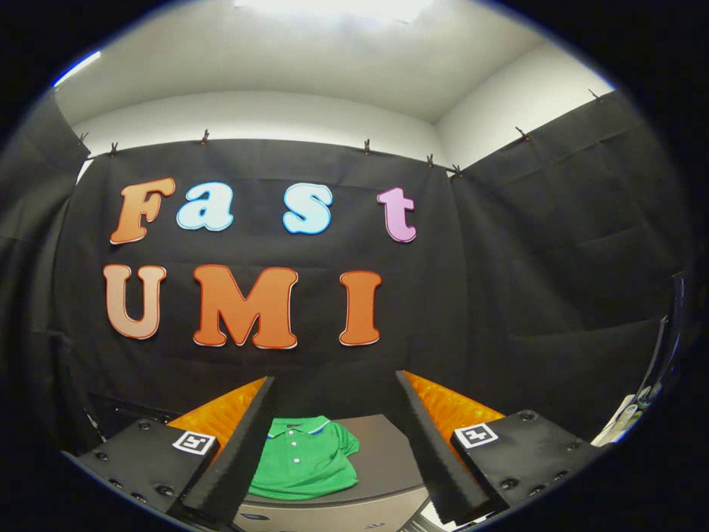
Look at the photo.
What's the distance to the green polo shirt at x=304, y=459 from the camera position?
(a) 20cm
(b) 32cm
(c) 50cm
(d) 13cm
b

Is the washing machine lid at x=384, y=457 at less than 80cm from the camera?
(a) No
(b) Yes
b

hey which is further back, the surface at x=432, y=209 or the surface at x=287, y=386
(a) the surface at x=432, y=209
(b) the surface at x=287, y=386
a

